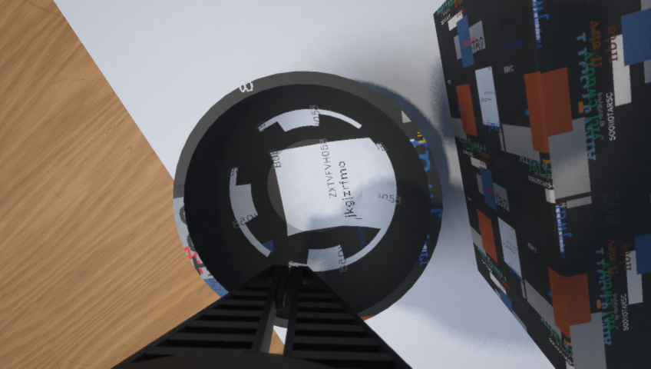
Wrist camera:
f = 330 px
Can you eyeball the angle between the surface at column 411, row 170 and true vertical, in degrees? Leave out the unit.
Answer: 20
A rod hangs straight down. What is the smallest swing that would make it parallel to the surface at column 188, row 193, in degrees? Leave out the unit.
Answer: 4
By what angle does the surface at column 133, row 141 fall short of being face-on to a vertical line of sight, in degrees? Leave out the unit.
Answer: 0
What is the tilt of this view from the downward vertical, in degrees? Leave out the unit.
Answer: 14
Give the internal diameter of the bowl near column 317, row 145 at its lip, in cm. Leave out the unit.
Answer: 10.5
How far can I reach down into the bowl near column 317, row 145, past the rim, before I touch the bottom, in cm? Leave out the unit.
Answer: 4.5
